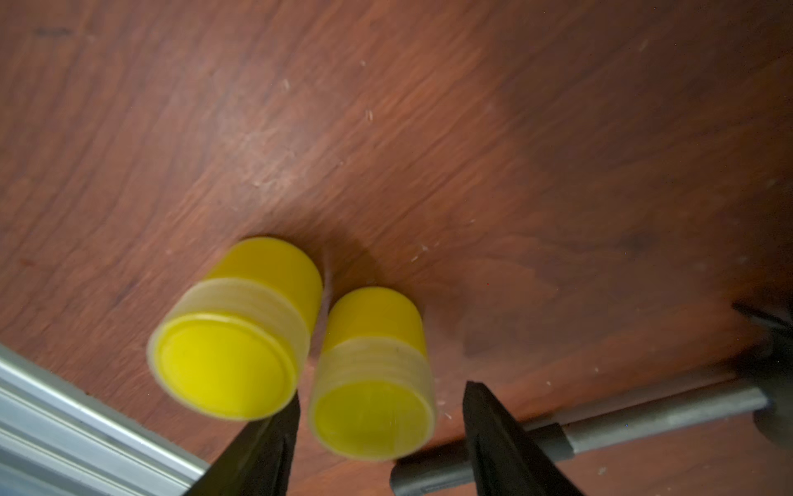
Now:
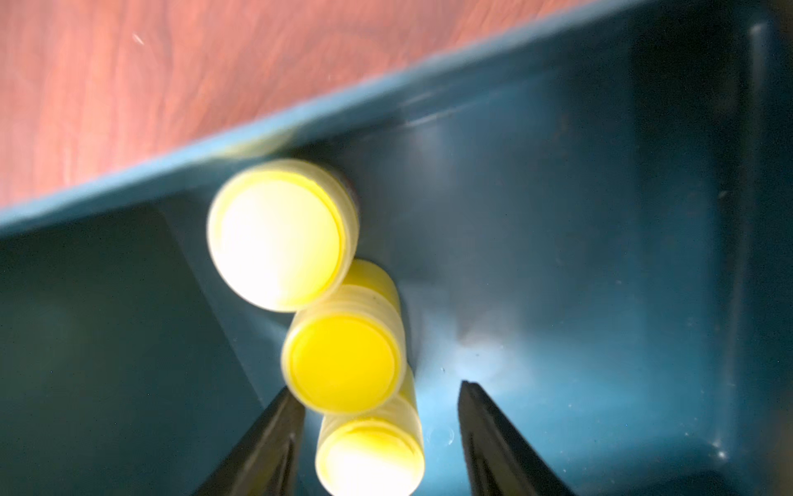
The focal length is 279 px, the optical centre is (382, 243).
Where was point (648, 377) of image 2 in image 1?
out of view
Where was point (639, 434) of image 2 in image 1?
out of view
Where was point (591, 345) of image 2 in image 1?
out of view
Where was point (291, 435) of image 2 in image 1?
on the gripper
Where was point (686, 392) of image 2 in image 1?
out of view
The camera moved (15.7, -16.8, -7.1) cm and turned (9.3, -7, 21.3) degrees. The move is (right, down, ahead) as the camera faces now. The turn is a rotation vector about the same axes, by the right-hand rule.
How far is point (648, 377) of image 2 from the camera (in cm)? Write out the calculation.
Same point in image 1: out of view, so can't triangulate
Depth: about 12.1 cm
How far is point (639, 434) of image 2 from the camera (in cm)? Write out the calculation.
Same point in image 1: out of view, so can't triangulate
Depth: about 13.0 cm
